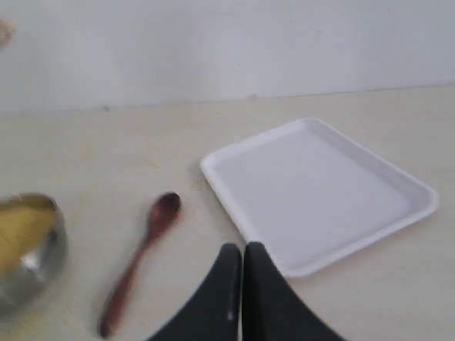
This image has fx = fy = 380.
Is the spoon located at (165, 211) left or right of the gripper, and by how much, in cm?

Left 9 centimetres

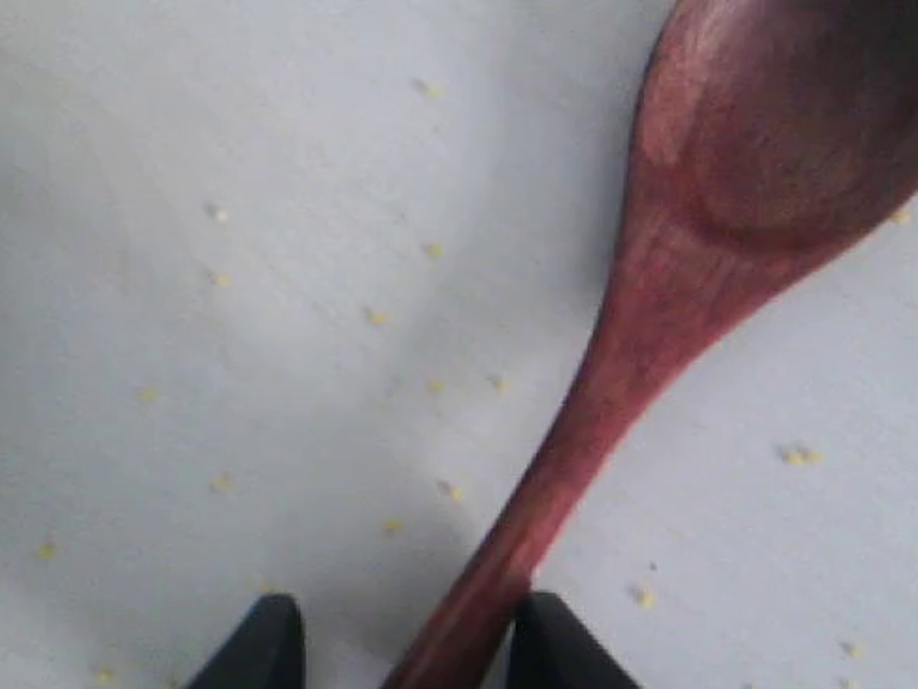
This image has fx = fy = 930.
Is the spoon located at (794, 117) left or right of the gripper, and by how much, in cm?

Right 5 centimetres

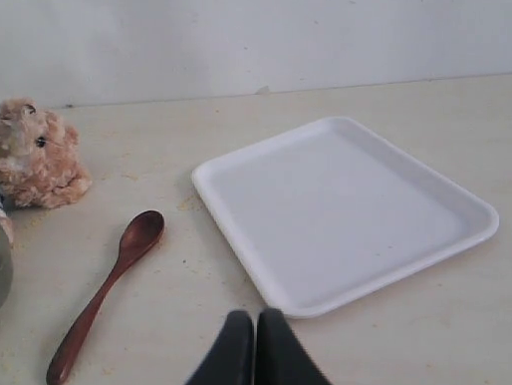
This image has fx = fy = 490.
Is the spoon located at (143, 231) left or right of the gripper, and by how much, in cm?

Left 10 centimetres

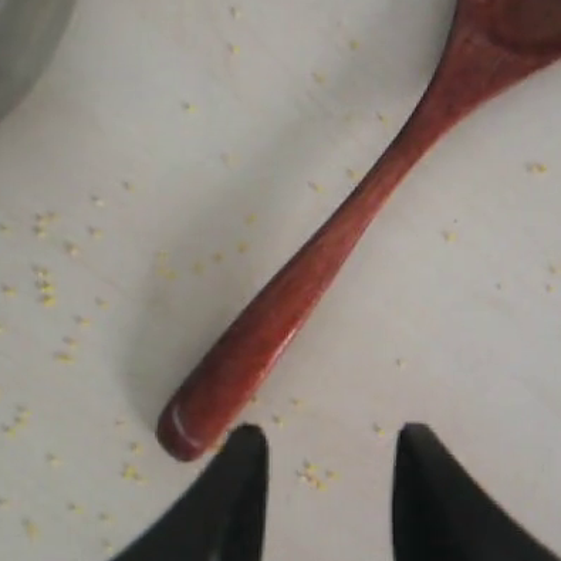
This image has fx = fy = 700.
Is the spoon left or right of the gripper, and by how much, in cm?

Right 5 centimetres

